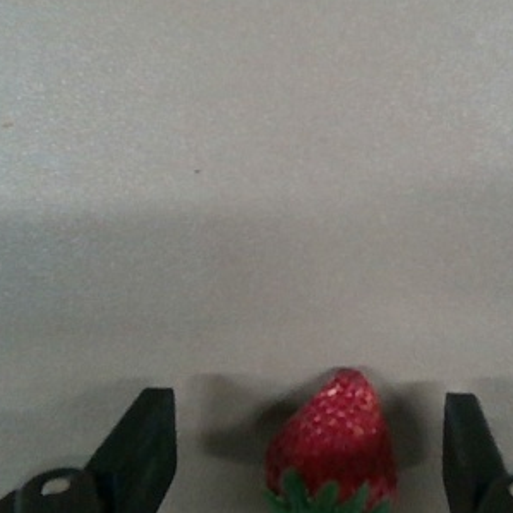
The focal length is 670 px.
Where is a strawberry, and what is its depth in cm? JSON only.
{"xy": [331, 477], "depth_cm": 14.0}
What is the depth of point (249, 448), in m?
0.164
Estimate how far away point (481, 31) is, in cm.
16.0
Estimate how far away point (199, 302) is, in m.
0.162
